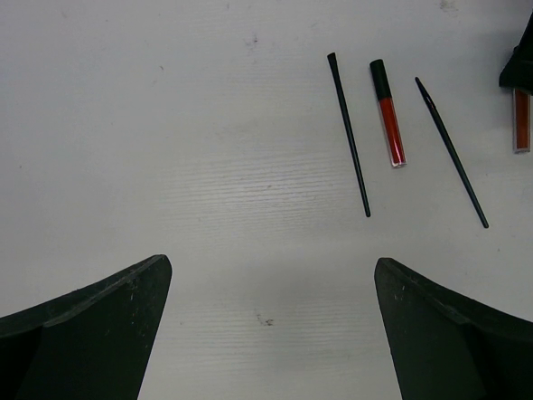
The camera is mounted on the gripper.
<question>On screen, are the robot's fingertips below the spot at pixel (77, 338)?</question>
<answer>No.</answer>
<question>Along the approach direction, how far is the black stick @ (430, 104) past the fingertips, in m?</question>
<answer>Moving straight along its axis, the tool tip reaches the level of the black stick @ (430, 104) after 0.223 m.</answer>
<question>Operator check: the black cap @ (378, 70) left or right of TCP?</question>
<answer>In the photo, the black cap @ (378, 70) is found to the right of the gripper.</answer>
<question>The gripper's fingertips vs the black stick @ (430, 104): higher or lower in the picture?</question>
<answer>In the picture, the gripper's fingertips appear lower than the black stick @ (430, 104).</answer>
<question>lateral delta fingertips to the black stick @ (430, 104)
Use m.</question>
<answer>The lateral offset of the black stick @ (430, 104) from the gripper fingertips is 0.145 m right.</answer>
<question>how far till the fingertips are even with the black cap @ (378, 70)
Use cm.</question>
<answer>Projected onto the approach axis, the distance from the fingertips to the black cap @ (378, 70) comes to 24.1 cm.</answer>
